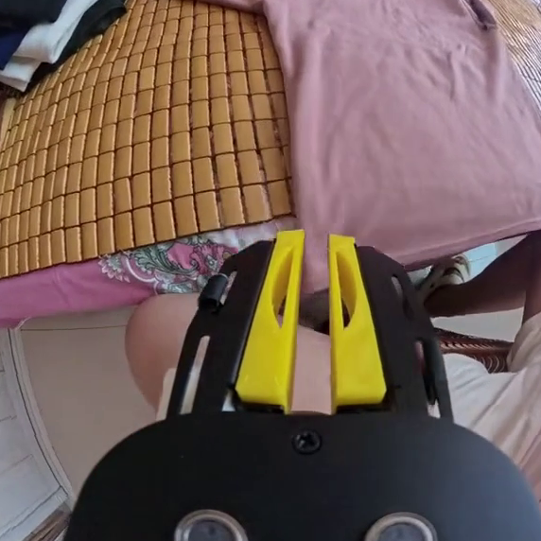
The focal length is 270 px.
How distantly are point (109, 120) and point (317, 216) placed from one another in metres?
0.370

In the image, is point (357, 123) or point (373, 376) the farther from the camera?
point (357, 123)

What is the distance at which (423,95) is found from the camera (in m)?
0.346

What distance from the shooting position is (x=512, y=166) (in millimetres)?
339

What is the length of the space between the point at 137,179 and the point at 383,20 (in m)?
0.579

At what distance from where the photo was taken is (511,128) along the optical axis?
0.339 meters

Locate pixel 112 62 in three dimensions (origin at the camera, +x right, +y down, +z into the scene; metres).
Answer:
(-0.325, -0.371, 0.365)

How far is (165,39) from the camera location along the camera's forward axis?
1.200 ft

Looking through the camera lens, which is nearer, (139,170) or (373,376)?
(373,376)

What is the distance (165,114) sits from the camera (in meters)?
0.352

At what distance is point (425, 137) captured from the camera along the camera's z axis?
34.3 centimetres

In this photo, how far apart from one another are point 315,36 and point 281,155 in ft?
0.848

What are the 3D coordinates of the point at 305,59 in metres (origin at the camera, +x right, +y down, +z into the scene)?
(0.043, -0.336, 0.339)

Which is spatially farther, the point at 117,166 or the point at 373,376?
the point at 117,166

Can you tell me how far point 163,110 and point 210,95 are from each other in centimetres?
7.8

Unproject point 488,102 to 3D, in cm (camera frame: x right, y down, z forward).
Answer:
(43.1, -33.1, 34.3)

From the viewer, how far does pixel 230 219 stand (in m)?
0.345

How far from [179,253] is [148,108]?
0.777 feet

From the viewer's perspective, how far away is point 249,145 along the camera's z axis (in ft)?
1.135

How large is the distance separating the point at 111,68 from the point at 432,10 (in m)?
0.759

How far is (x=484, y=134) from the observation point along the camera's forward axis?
1.118ft
